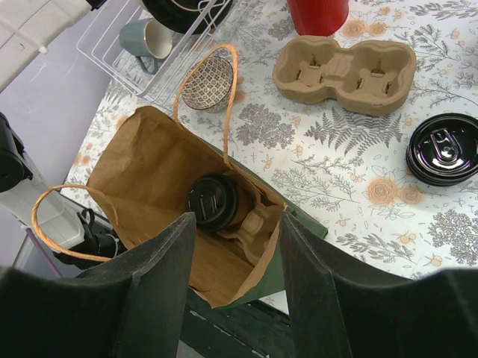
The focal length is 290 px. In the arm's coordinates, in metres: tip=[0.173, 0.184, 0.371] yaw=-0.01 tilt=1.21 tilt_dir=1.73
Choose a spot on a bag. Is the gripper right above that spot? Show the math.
Bag: at (143, 175)
Where the gripper would land: (333, 256)
Offset right in the picture ≈ -0.199 m
Offset up in the picture ≈ 0.095 m
Picture right, in the arm's axes = (cos(yaw), sin(yaw)) = (cos(-0.01), sin(-0.01)) = (1.000, -0.010)
Picture up, in the arm's axes = (-sin(yaw), cos(yaw)) = (0.010, 1.000)
Move = offset right × picture right + offset up × picture up = -0.199 × (1.000, -0.010) + 0.095 × (0.010, 1.000) = (-0.198, 0.097) m
New position = tip + move = (0.173, 0.184) + (-0.198, 0.097) = (-0.025, 0.281) m
Length of the move = √((-0.198)² + 0.097²) = 0.220 m
Lined up (within 0.02 m)? 0.220 ≥ 0.02, so no
